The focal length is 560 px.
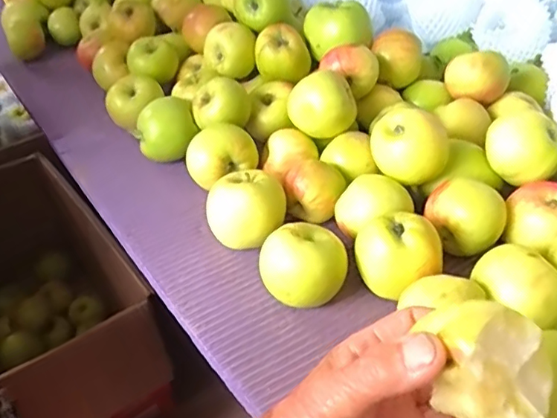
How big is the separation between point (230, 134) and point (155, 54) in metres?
0.199

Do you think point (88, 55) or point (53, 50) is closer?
point (88, 55)

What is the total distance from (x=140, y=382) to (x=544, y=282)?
1.646 ft

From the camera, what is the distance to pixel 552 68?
62.9 centimetres

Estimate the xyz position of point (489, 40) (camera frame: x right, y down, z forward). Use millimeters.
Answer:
(240, -192, 654)

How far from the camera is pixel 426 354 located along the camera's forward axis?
217 mm

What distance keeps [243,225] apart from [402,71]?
26.9 cm

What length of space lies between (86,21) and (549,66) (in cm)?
59.8

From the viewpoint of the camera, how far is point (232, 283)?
0.460 metres

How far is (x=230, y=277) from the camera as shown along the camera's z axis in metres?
0.465

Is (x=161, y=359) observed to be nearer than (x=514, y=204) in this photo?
No

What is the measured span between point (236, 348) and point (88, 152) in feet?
1.037

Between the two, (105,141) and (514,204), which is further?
(105,141)

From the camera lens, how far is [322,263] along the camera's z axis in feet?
1.364

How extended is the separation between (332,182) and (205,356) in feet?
0.602

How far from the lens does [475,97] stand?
1.891ft

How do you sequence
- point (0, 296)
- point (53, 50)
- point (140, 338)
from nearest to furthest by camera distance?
point (140, 338)
point (53, 50)
point (0, 296)

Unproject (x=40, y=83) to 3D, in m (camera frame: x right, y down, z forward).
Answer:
(-0.319, -0.168, 0.732)

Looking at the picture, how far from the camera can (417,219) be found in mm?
429

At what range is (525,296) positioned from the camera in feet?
1.292

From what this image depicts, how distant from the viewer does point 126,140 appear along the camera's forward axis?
0.628m

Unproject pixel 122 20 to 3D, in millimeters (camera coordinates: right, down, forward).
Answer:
(-198, -239, 697)

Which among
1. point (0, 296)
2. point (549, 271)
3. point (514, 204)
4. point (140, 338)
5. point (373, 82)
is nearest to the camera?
point (549, 271)
